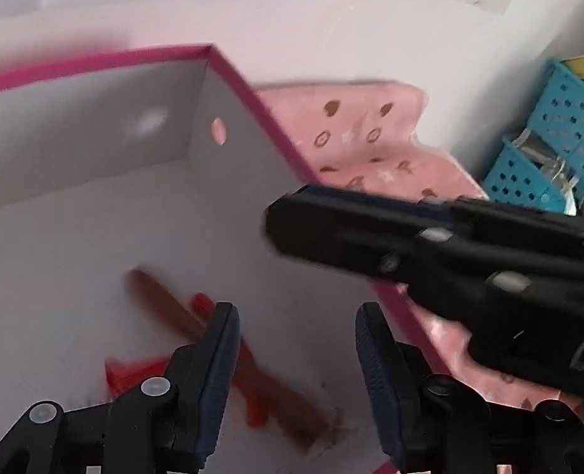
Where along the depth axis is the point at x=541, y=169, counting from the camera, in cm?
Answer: The point at x=541, y=169 sits about 70.5 cm away.
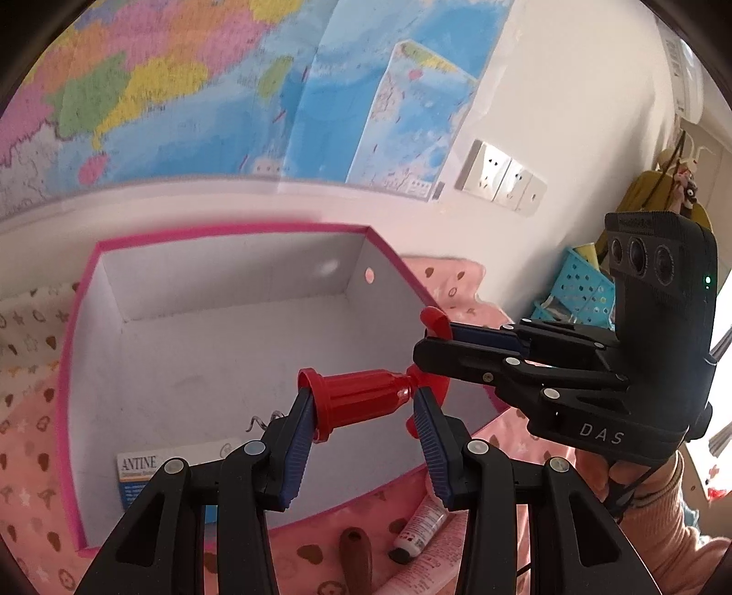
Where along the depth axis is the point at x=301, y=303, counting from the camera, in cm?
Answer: The point at x=301, y=303 sits about 33.6 cm away.
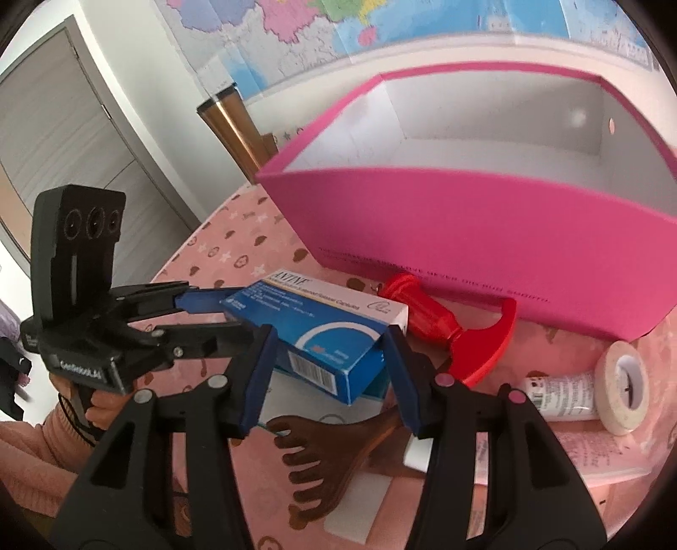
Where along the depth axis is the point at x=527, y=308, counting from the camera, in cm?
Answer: The point at x=527, y=308 sits about 12.2 cm away.
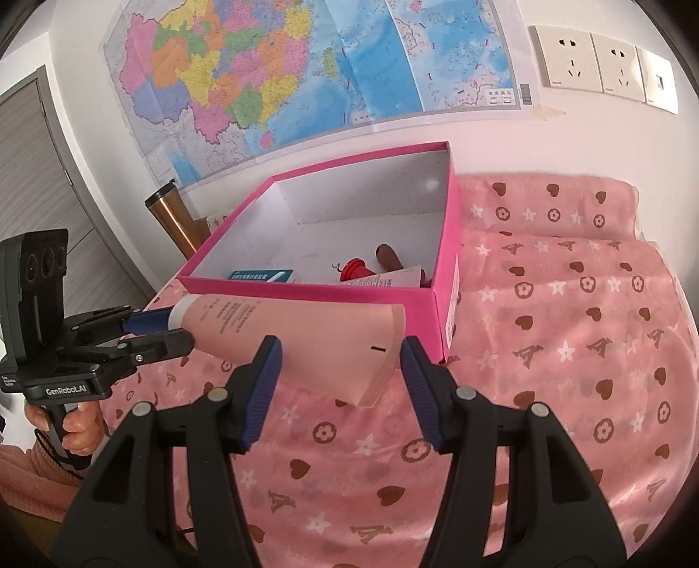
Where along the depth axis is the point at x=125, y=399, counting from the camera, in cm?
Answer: The point at x=125, y=399 sits about 29.1 cm away.
